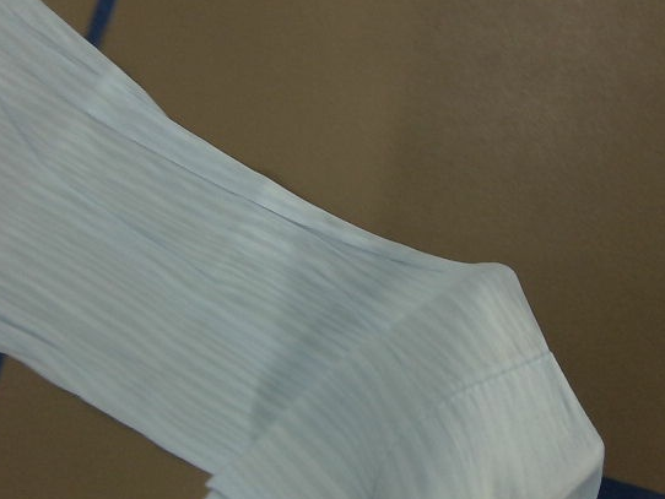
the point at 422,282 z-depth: 22.3 centimeters
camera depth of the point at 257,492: 20.6 centimeters
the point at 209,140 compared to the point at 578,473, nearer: the point at 578,473
